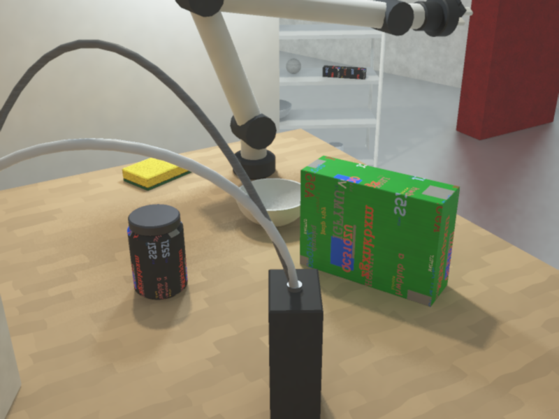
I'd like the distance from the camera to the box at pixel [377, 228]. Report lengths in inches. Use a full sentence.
The distance from the camera to the box at pixel [377, 228] is 34.6 inches.
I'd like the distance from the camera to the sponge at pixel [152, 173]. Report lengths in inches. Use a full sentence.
The distance from the camera to the sponge at pixel [152, 173] is 48.1 inches.
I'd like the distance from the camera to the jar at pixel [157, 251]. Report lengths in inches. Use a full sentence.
The distance from the camera to the jar at pixel [157, 251] is 33.8 inches.
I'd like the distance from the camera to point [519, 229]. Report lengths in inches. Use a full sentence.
The distance from the camera to point [519, 229] is 97.4 inches.
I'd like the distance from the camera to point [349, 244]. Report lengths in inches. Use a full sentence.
The distance from the camera to point [349, 244] is 36.0 inches.
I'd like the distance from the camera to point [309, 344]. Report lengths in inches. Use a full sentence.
The distance from the camera to point [309, 344] is 24.8 inches.
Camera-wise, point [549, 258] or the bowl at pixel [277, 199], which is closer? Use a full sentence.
Of point [549, 258] and the bowl at pixel [277, 199], nearest the camera position is the bowl at pixel [277, 199].
